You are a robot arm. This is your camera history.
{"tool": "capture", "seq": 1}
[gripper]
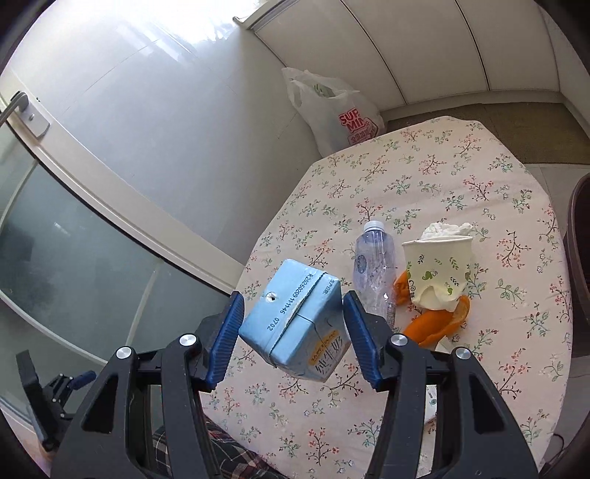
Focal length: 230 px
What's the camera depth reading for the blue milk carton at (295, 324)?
approx. 0.100 metres
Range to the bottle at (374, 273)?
approx. 0.265 metres
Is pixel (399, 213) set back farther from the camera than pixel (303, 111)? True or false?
false
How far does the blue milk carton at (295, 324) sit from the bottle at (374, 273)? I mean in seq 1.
approx. 0.191 metres
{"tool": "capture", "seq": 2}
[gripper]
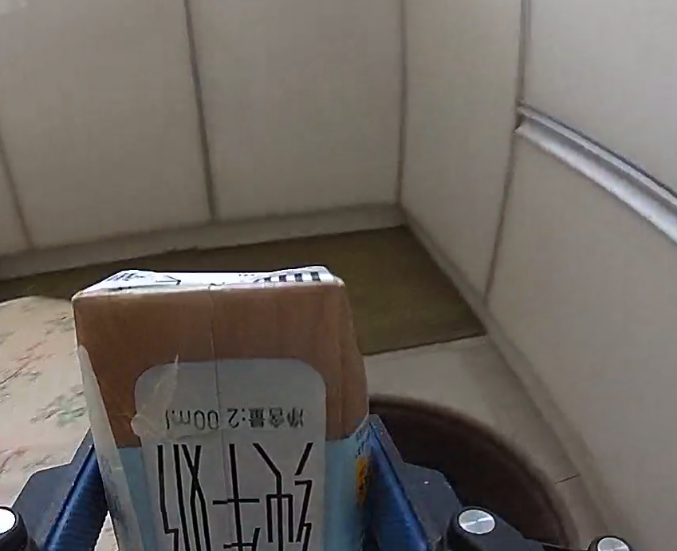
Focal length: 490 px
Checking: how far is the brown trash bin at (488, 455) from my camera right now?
approx. 0.313 metres
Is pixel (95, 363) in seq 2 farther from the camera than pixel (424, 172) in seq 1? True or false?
false
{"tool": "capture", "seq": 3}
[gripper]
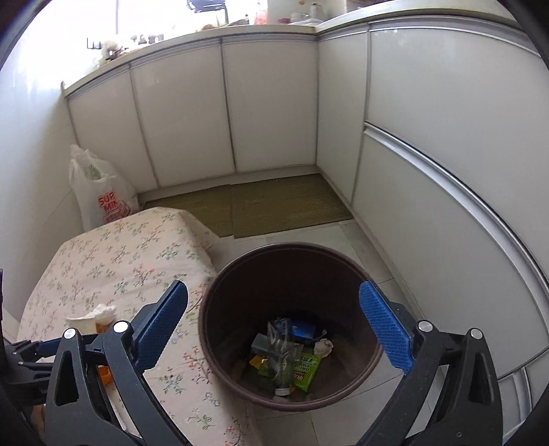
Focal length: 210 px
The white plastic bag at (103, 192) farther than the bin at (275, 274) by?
approx. 0.310 metres
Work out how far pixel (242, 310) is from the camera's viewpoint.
approx. 0.387 metres
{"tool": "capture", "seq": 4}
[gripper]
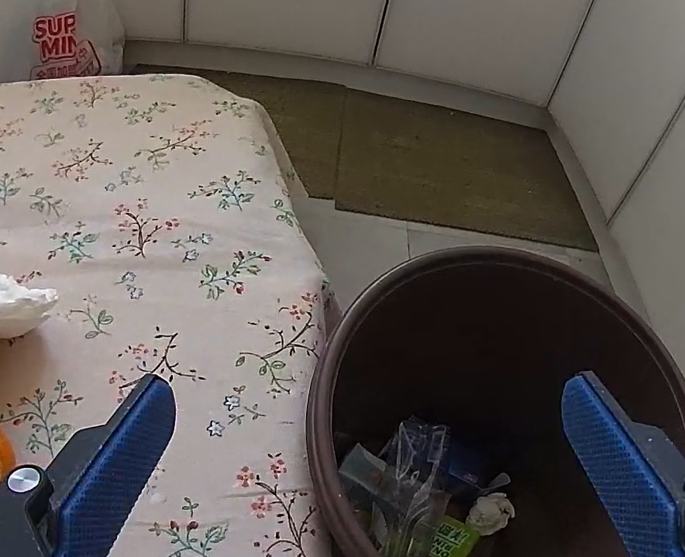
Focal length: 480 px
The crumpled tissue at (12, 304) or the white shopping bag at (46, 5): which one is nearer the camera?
the crumpled tissue
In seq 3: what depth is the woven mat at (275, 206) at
approx. 0.919 metres
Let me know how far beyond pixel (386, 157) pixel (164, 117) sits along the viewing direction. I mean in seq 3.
approx. 0.248 metres
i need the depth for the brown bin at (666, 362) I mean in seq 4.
approx. 0.278 metres
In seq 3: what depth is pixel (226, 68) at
approx. 0.672 metres
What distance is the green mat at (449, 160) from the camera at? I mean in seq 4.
approx. 0.887 metres
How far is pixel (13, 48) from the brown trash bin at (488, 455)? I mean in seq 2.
approx. 0.936 metres
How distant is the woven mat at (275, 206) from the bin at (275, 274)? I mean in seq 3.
approx. 0.567 metres
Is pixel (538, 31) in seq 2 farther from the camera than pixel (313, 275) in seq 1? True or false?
true
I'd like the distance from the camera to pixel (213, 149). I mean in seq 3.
approx. 0.896 metres
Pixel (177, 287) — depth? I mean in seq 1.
approx. 0.429 metres
